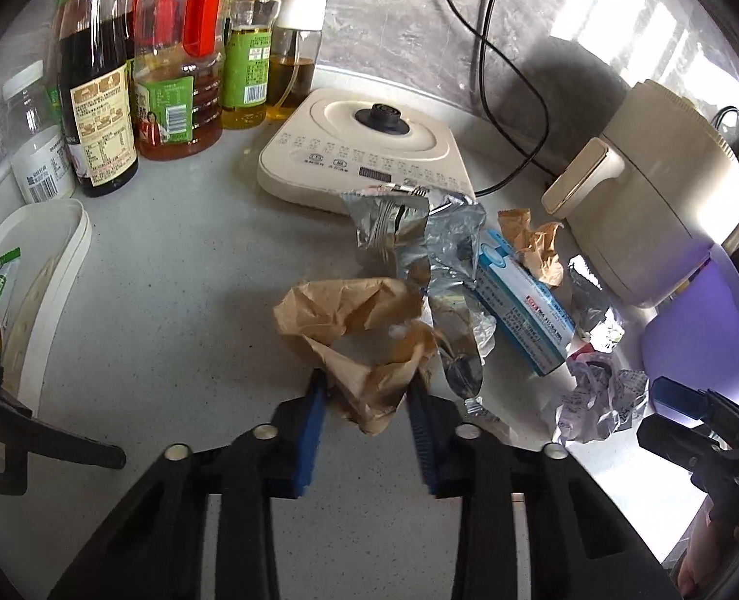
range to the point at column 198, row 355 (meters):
0.13
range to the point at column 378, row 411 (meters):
0.11
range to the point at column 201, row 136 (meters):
0.20
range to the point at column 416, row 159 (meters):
0.23
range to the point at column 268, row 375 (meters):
0.14
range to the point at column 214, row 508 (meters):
0.09
